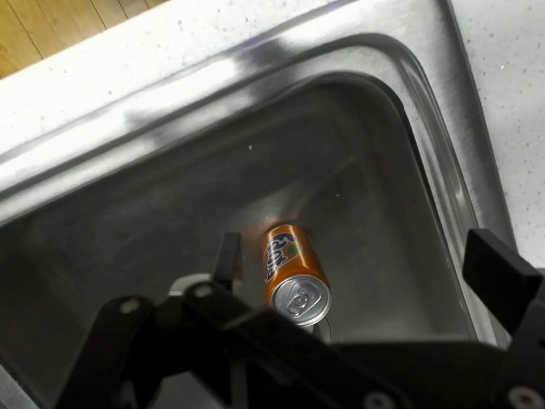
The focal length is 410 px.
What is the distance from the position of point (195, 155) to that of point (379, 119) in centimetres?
18.5

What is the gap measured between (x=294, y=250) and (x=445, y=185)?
0.15 meters

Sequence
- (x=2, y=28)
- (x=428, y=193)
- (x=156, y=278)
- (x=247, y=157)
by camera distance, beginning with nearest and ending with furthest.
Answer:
(x=428, y=193) → (x=247, y=157) → (x=156, y=278) → (x=2, y=28)

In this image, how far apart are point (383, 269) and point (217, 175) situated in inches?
8.61

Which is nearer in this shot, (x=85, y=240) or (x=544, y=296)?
(x=544, y=296)

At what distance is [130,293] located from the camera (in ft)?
1.50

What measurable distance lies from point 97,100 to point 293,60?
0.13 m

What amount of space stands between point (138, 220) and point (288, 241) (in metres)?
0.16

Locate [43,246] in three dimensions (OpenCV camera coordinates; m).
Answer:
(-0.232, 0.042, 0.422)

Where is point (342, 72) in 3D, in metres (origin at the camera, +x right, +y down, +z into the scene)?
(0.047, -0.089, 0.278)

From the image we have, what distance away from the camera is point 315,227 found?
454 millimetres

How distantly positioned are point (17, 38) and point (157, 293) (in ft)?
2.95

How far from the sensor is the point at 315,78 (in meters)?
0.28

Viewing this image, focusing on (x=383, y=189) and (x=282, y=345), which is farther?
(x=383, y=189)

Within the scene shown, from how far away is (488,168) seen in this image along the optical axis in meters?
0.31

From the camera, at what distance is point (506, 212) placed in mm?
322

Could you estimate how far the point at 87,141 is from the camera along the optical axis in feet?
0.89

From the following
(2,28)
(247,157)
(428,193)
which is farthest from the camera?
(2,28)

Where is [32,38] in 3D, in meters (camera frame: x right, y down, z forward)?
(-0.592, -0.408, 1.020)

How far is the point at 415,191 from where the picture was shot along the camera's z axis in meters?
0.34

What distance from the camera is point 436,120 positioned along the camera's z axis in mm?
292

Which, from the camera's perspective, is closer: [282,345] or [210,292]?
[282,345]

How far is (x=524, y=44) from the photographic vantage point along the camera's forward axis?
28.0cm
